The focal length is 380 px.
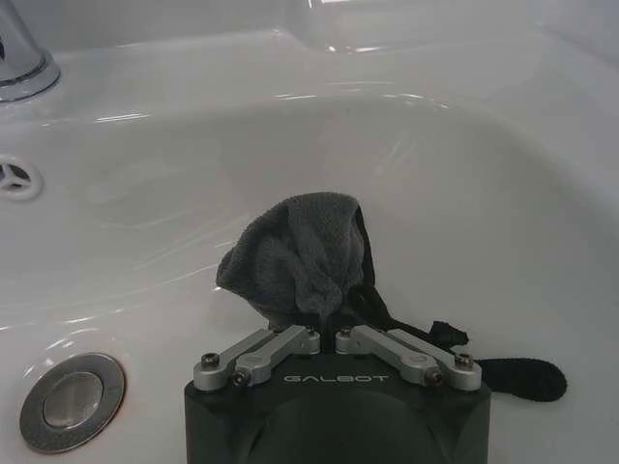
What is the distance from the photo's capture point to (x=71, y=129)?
22.3cm

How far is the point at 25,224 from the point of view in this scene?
0.763 ft

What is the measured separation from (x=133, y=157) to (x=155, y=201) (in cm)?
3.4

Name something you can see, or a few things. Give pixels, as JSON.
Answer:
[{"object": "dark grey towel", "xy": [301, 253]}]

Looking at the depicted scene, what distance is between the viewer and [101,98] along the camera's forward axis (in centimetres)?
22.7

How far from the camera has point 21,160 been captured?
21.0 cm

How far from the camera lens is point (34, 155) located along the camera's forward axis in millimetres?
215

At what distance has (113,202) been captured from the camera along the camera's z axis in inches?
9.77

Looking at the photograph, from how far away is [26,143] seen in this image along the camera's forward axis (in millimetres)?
212

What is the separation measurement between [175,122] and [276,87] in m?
0.068

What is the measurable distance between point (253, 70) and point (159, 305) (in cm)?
18.5

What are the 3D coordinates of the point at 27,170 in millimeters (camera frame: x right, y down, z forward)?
(-159, -37, 213)

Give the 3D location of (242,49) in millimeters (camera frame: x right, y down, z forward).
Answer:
(-42, -125, 253)

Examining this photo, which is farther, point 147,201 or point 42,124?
point 147,201

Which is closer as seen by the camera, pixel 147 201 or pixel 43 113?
pixel 43 113

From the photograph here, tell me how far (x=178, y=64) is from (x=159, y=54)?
1.5cm

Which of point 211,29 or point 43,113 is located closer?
point 43,113

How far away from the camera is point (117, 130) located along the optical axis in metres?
0.229
